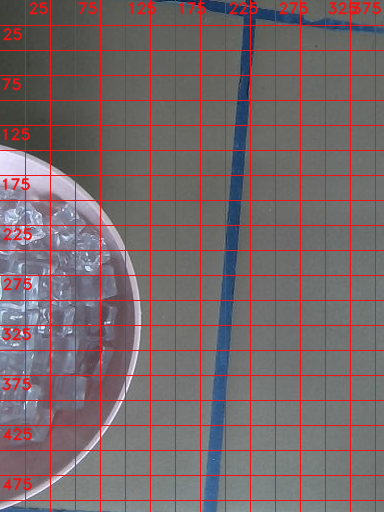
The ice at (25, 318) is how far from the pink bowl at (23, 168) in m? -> 0.095 m.
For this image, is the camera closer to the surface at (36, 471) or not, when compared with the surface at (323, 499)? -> Yes.
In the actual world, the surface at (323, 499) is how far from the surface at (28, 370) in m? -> 0.244 m.
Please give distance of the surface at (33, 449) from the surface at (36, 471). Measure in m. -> 0.029 m.
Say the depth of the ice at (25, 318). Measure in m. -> 0.298 m.
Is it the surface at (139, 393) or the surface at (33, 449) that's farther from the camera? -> The surface at (139, 393).
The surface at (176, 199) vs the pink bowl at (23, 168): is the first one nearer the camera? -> No.
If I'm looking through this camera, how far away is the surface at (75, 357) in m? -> 0.303 m.
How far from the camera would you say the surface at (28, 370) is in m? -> 0.295 m.
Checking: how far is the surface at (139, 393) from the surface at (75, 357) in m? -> 0.074 m.
